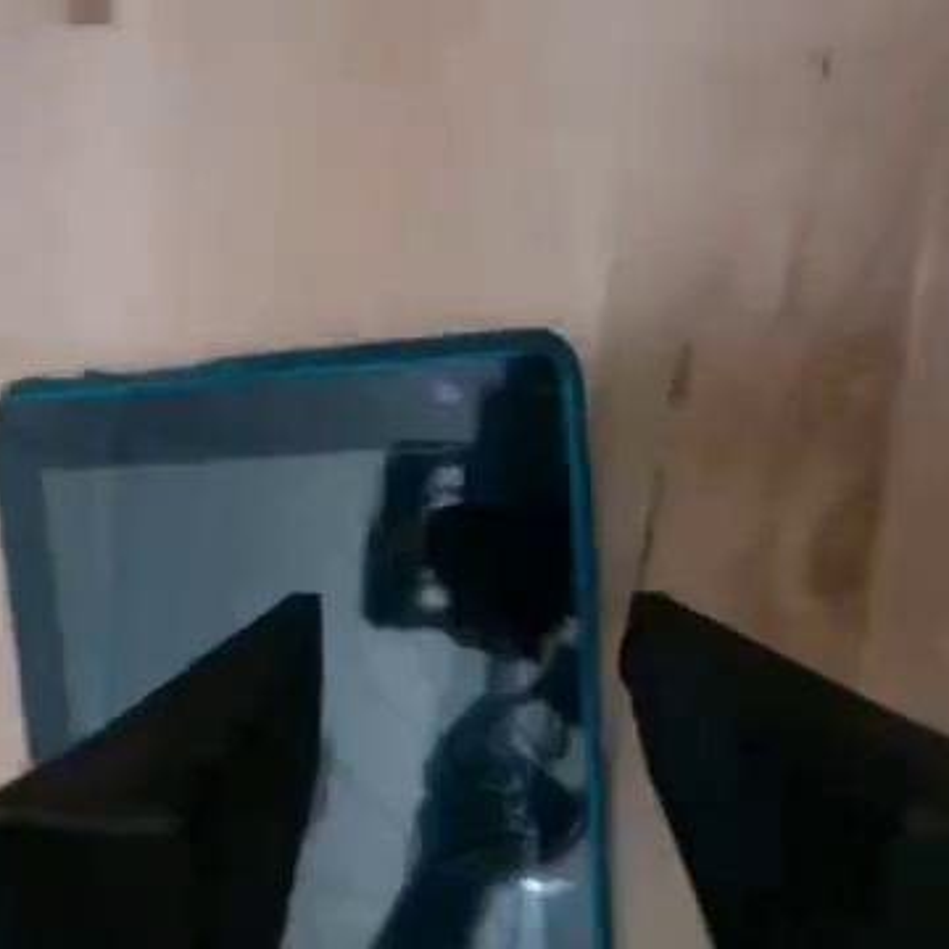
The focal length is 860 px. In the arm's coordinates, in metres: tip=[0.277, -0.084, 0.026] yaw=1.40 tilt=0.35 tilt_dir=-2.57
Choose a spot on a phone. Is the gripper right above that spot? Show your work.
Phone: at (357, 475)
Spot straight below the gripper: (527, 562)
Gap right in the picture ≈ -0.033 m
Gap up in the picture ≈ 0.016 m
Picture right, in the arm's axes = (cos(yaw), sin(yaw)) = (cos(1.40), sin(1.40)) = (0.170, 0.985)
Picture up, in the arm's axes = (-sin(yaw), cos(yaw)) = (-0.985, 0.170)
Move = gap right * picture right + gap up * picture up = -0.033 * (0.170, 0.985) + 0.016 * (-0.985, 0.170) = (-0.021, -0.030) m
New position = tip + move = (0.277, -0.084) + (-0.021, -0.030) = (0.256, -0.114) m
Distance to move = sqrt((-0.021)^2 + (-0.030)^2) = 0.037 m
Lined up (within 0.02 m)? 0.037 >= 0.02, so no
